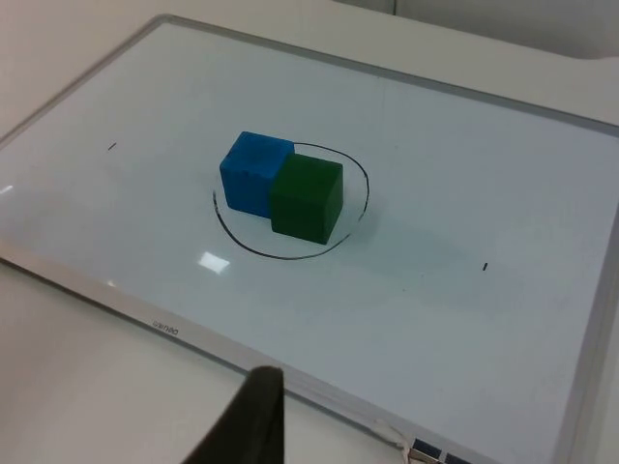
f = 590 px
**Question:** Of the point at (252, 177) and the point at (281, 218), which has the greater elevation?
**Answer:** The point at (252, 177)

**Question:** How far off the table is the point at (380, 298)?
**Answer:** Approximately 0 millimetres

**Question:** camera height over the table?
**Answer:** Approximately 379 millimetres

